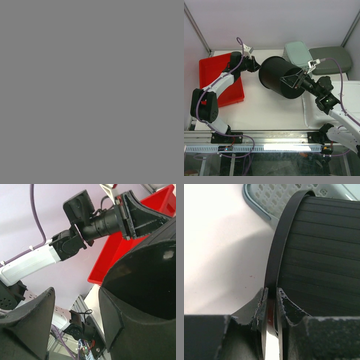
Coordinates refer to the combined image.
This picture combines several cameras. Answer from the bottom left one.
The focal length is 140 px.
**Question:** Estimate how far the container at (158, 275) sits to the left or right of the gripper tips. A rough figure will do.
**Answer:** Estimate: 7 cm right.

